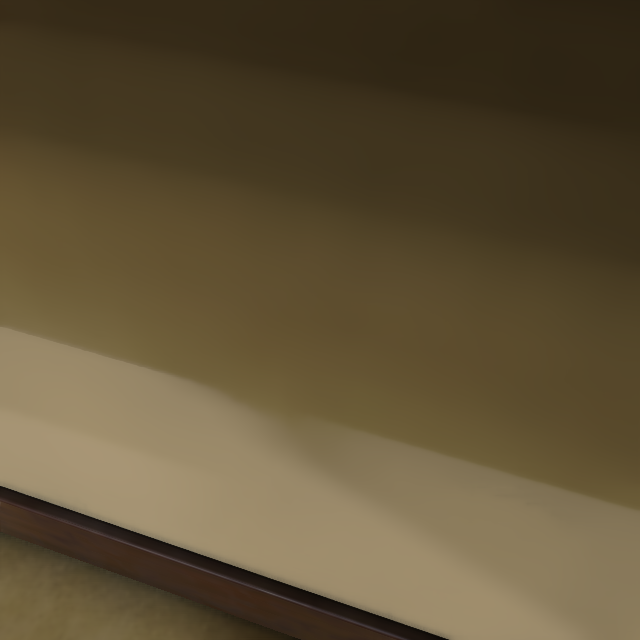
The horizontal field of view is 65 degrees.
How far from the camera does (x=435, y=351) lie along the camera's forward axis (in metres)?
0.18

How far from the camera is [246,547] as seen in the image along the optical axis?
33.9 cm

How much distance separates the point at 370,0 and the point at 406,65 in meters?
0.02

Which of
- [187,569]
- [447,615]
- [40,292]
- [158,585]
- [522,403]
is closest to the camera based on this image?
[522,403]

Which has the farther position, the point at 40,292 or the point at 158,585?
the point at 158,585

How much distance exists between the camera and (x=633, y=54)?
4.26 inches

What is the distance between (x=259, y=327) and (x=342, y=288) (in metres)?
0.04

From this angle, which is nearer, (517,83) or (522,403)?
(517,83)

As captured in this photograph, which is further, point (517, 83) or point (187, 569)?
point (187, 569)

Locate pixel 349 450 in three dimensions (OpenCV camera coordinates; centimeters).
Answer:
(1.4, 6.0, 23.2)

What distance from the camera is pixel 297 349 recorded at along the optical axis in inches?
7.80

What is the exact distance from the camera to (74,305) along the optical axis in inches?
8.66

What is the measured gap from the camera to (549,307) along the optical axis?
0.505 ft

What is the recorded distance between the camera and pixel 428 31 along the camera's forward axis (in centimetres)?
11.6

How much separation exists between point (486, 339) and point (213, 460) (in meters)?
0.17

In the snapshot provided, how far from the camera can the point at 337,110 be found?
0.438ft

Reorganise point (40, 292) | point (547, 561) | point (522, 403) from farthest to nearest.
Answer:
point (547, 561) → point (40, 292) → point (522, 403)

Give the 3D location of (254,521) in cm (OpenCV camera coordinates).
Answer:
(-4.0, 12.4, 30.9)

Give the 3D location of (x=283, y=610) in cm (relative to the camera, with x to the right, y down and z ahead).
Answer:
(-2.7, 21.2, 36.6)

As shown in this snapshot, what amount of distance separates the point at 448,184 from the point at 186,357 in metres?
0.14

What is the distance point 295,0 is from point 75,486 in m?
0.35

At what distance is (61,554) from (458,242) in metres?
0.45

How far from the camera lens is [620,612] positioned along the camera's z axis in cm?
25.8
